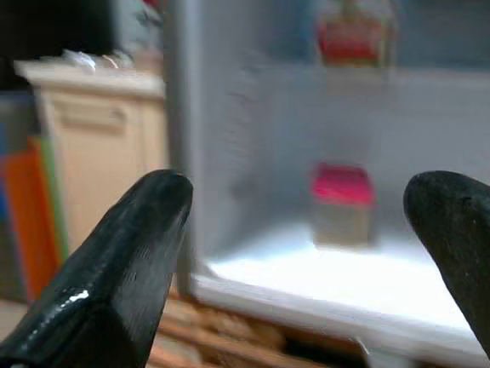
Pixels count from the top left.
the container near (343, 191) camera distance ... 15 inches
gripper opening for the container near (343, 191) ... 3 inches
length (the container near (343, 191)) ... 4 inches
